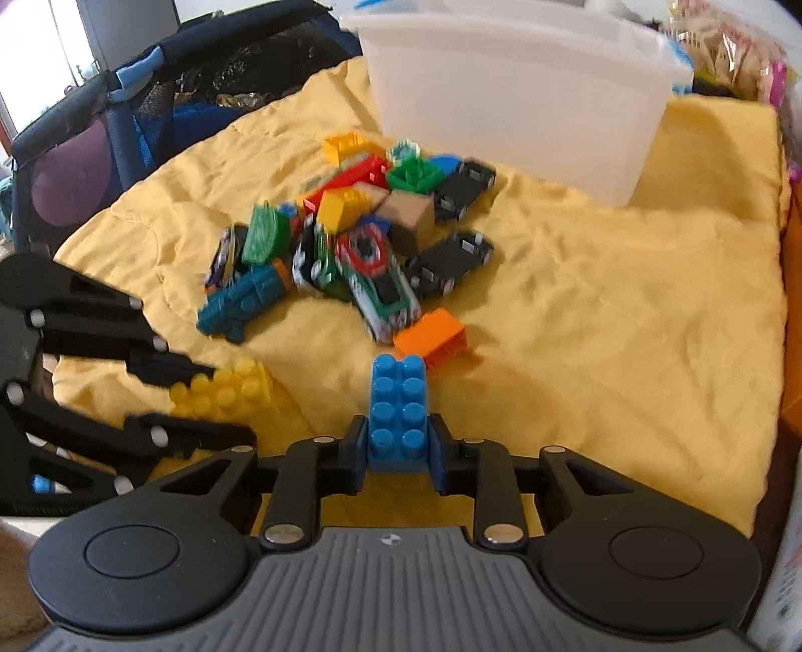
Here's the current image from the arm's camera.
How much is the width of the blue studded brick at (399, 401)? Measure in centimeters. 2.0
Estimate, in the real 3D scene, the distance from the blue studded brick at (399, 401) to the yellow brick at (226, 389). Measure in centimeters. 7.1
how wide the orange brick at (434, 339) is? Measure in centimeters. 3.2
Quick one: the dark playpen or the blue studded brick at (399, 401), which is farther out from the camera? dark playpen
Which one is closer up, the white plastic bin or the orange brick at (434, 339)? orange brick
